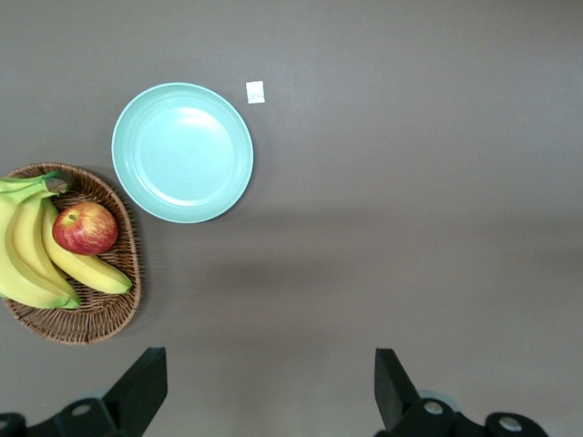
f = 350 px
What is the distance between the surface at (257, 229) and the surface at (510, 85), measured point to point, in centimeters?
44.5
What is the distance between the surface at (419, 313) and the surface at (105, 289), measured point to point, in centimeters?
50.2
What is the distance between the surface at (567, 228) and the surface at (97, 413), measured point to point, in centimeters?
71.0
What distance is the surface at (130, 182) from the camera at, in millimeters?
507
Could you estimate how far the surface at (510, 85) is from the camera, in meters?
0.530
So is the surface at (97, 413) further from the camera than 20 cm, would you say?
No
